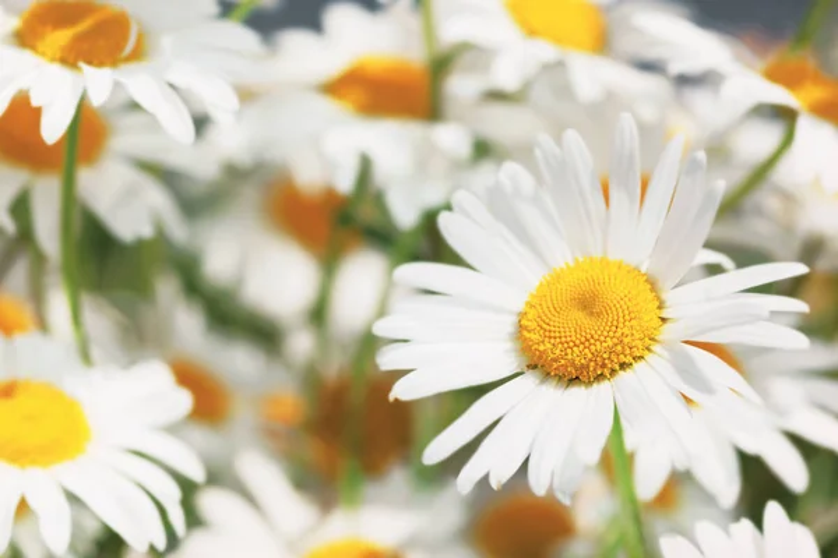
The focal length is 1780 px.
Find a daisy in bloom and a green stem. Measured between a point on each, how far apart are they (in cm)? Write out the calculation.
Daisy in bloom: pixel (576, 313), depth ≈ 20.4 cm
Green stem: pixel (71, 235), depth ≈ 22.9 cm
Difference across the image ≈ 6.3 cm
Depth difference = 22.9 - 20.4 = 2.5 cm
Distance = sqrt(difference across the image^2 + depth difference^2) = sqrt(6.3^2 + 2.5^2) = 6.8 cm
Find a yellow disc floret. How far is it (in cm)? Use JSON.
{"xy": [590, 320], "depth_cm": 20.2}
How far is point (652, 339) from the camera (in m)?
0.20
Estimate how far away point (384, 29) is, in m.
0.30
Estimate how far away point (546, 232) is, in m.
0.21
